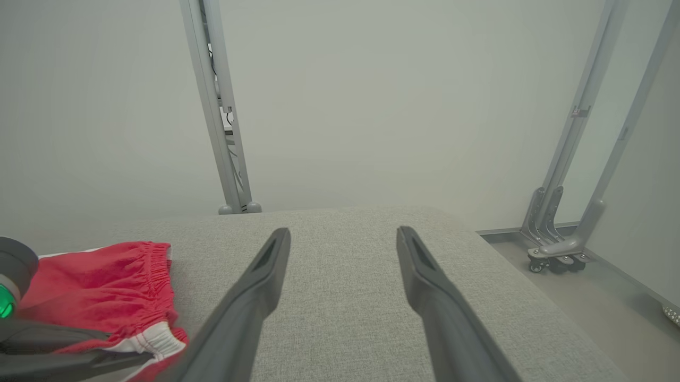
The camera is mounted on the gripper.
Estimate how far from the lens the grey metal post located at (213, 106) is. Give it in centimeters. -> Close to 63.1 centimeters.
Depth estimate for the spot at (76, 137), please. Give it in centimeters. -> Approximately 59.8 centimeters.
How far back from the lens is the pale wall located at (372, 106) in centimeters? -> It's roughly 68.3 centimeters from the lens.
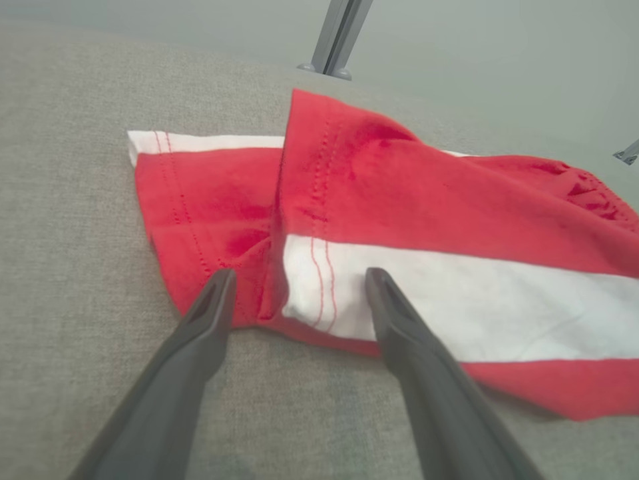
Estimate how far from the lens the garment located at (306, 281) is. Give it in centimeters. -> Close to 9.8 centimeters.
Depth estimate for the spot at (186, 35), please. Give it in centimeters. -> Approximately 49.8 centimeters.
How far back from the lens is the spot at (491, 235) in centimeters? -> It's roughly 12.4 centimeters from the lens.
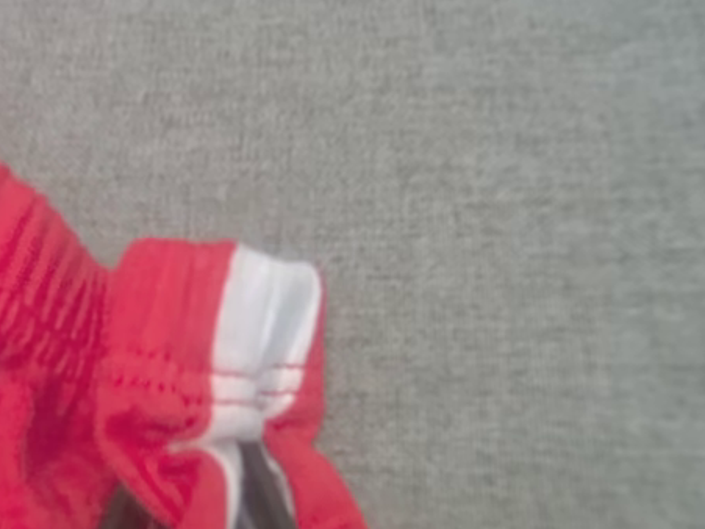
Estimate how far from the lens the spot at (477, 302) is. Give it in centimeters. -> Close to 10.4 centimeters.
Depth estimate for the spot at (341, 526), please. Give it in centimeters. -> Approximately 8.4 centimeters.
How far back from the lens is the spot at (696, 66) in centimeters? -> It's roughly 12.8 centimeters from the lens.
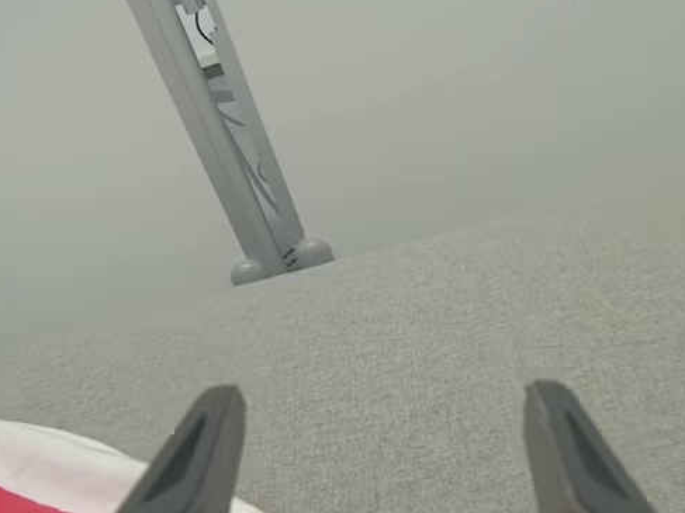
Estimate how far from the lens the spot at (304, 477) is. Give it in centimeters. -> Close to 26.6 centimeters.
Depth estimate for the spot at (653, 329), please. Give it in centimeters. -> Approximately 28.6 centimeters.
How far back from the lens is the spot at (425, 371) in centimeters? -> It's roughly 30.5 centimeters from the lens.
